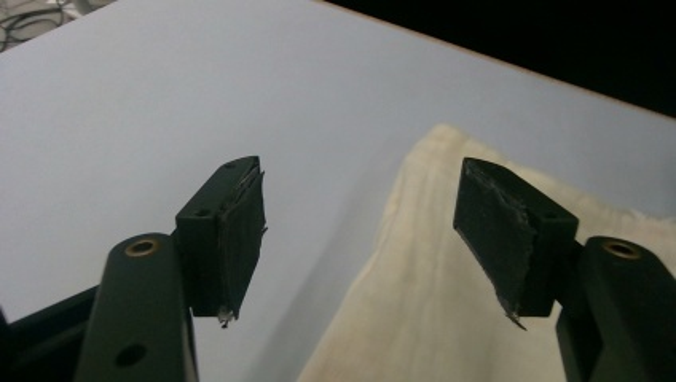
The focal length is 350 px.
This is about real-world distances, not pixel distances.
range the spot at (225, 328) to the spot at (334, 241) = 6 cm
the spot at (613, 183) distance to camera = 19 cm
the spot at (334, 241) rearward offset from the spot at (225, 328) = 3 cm
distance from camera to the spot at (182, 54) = 25 cm
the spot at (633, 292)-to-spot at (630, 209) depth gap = 12 cm
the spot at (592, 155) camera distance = 21 cm
